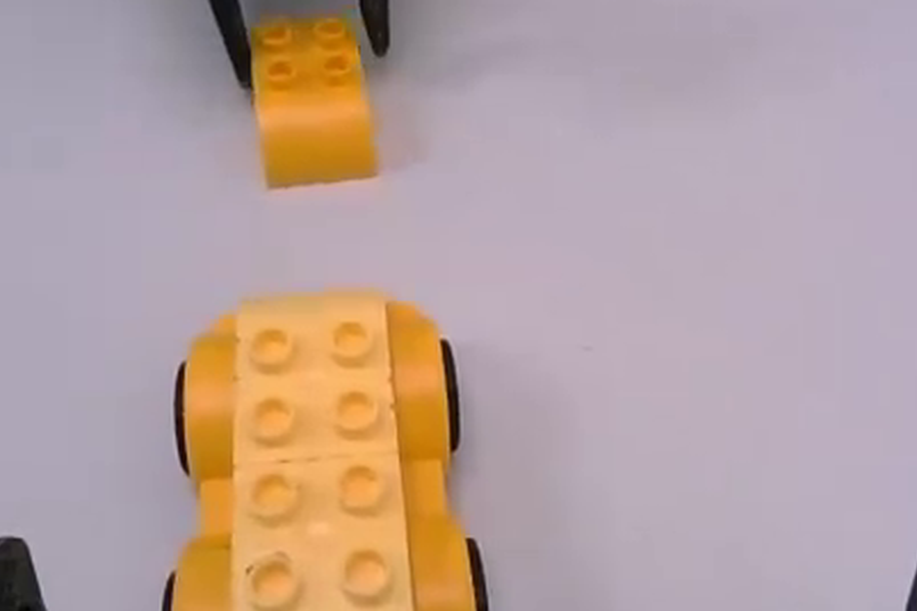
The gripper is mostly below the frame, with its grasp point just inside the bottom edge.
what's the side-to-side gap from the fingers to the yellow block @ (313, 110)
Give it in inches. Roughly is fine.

Left: 2 inches.

